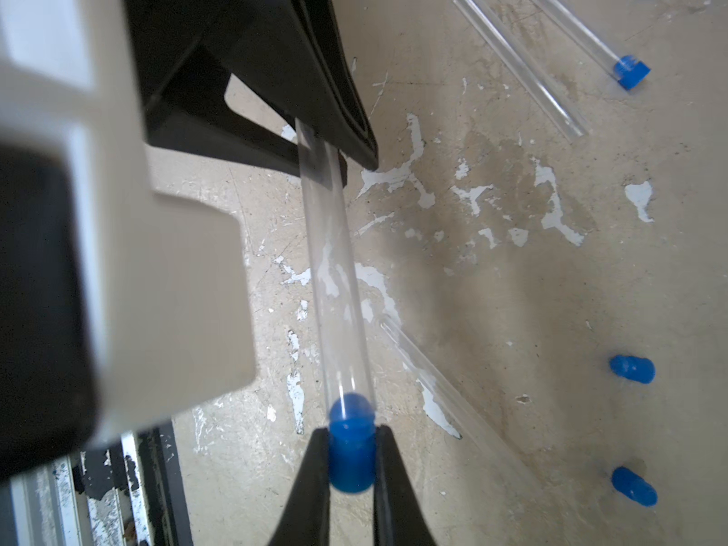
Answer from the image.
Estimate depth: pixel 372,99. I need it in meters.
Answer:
0.242m
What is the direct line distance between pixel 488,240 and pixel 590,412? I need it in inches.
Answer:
5.3in
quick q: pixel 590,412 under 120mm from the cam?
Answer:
no
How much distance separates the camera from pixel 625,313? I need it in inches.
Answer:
9.4in
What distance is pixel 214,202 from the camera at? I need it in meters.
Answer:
0.230m
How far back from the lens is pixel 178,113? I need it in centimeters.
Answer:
8.3cm
